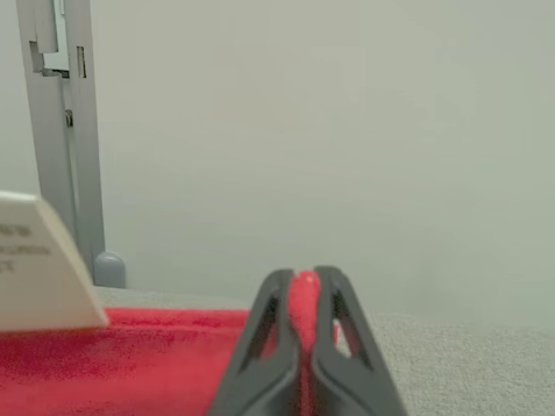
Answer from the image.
Tell me how far into the scene pixel (382, 48) sits, measured from the camera.

Around 64.8 centimeters.

What distance is pixel (553, 262) from the camera at?

Roughly 73.0 centimeters from the viewpoint.

From this vantage point, how far off is pixel (199, 22)?

Maybe 64.8 centimeters.

What depth does the camera see pixel (374, 199) at?

Approximately 71.3 centimeters.

Estimate how far from the lens pixel (351, 143) is.

About 68.8 centimeters from the camera.

Distance, pixel (351, 143) to pixel (243, 83)?

Around 14.5 centimeters, point to point.

